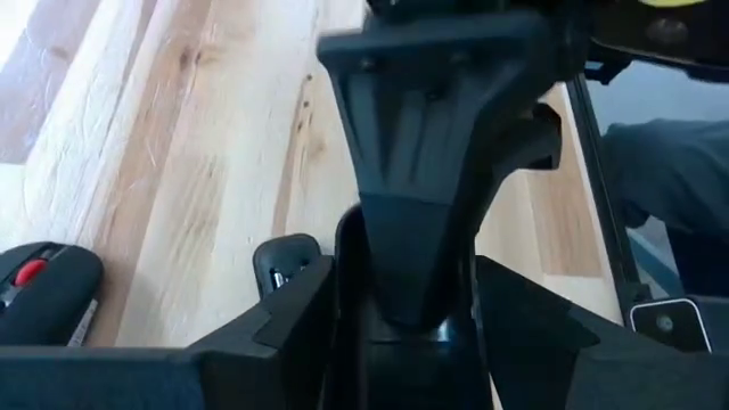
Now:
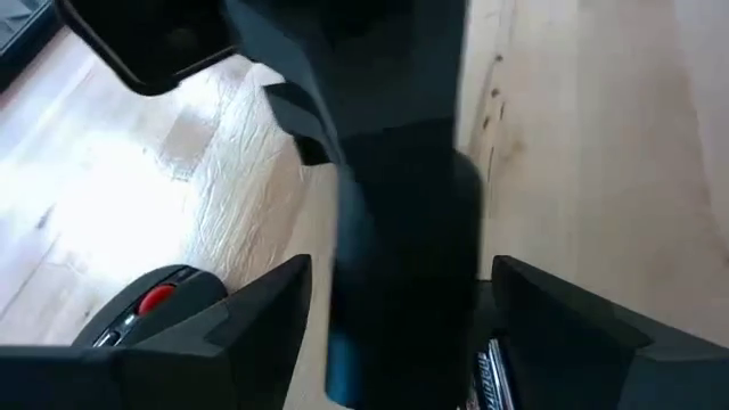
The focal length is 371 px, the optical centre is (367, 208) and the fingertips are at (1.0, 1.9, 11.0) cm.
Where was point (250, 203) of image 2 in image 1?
[104, 185]
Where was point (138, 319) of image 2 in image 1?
[18, 290]
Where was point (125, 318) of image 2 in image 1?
[6, 289]
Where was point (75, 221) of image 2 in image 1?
out of view
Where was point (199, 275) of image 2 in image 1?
[68, 249]
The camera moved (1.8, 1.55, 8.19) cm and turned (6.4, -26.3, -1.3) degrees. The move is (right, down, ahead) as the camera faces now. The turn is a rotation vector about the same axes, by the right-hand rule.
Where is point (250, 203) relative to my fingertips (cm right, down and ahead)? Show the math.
Same point in image 1: (104, 185)
Lens distortion: small
Without the rotation = (104, 185) rotated by (-6.4, 26.3, 1.3) degrees = (308, 224)
Shift in x = 308 - 250 = 58 px
Pixels from centre = 308 - 367 = -59 px
Depth = (focal length * move right - pixels from centre * move ahead) / shift = (371 * 1.8 - (-59) * 8.19) / 58 = (667.8 - (-483.21)) / 58 = 1151.01 / 58 = 19.8 cm
Right of the camera = (x - centre x) * depth / focal length = (250 - 367) * 19.8 / 371 = -6.2 cm
Down from the camera = (y - centre y) * depth / focal length = (203 - 208) * 19.8 / 371 = -0.3 cm
Offset = (right, down, depth) - fingertips = (-6.2, -0.3, 19.8) - (1.0, 1.9, 11.0) = (-7.2, -2.2, 8.8) cm
Would closing now pinch that exact spot? no
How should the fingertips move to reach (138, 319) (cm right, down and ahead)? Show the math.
Same point in image 1: (18, 290)
Lens distortion: small
Without the rotation = (18, 290) rotated by (-6.4, 26.3, 1.3) degrees = (248, 305)
Shift in x = 248 - 138 = 110 px
Pixels from centre = 248 - 367 = -119 px
Depth = (focal length * move right - pixels from centre * move ahead) / shift = (371 * 1.8 - (-119) * 8.19) / 110 = (667.8 - (-974.61)) / 110 = 1642.41 / 110 = 14.9 cm
Right of the camera = (x - centre x) * depth / focal length = (138 - 367) * 14.9 / 371 = -9.2 cm
Down from the camera = (y - centre y) * depth / focal length = (319 - 208) * 14.9 / 371 = 4.5 cm
Offset = (right, down, depth) - fingertips = (-9.2, 4.5, 14.9) - (1.0, 1.9, 11.0) = (-10.2, 2.6, 3.9) cm
Would closing now pinch that exact spot? no
